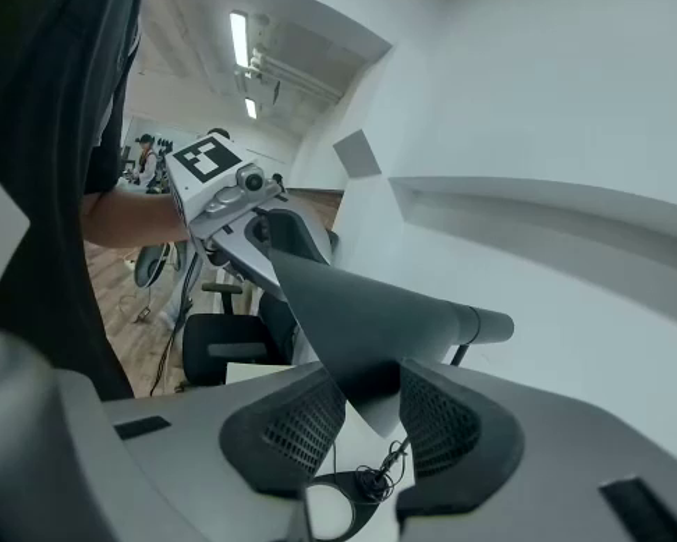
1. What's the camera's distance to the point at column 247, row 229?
Approximately 0.19 m.
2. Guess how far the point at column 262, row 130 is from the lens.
Approximately 4.74 m.
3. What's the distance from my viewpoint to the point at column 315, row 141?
Approximately 3.16 m.
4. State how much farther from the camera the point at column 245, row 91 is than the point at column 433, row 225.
Approximately 2.54 m.
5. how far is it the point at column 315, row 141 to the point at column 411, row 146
Approximately 3.05 m.
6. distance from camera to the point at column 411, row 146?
Approximately 0.70 m.
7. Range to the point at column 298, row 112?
Approximately 4.03 m.
